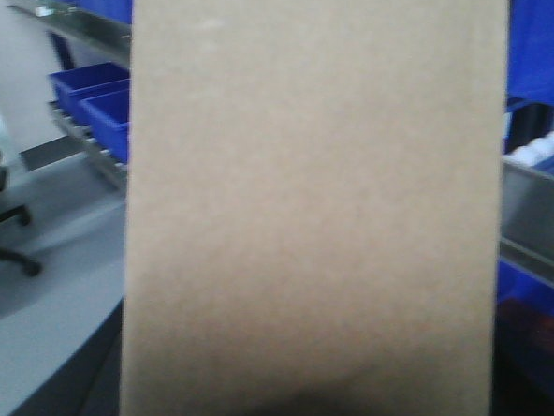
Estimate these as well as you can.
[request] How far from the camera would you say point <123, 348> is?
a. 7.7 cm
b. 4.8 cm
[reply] a
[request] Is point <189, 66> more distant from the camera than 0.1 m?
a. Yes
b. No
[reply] b
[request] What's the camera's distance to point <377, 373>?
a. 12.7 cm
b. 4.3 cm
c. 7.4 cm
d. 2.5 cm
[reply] c
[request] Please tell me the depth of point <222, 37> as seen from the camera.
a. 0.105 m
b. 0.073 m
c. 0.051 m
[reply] b
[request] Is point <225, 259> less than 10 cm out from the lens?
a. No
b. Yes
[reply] b
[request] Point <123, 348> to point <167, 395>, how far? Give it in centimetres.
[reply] 1.1 cm.
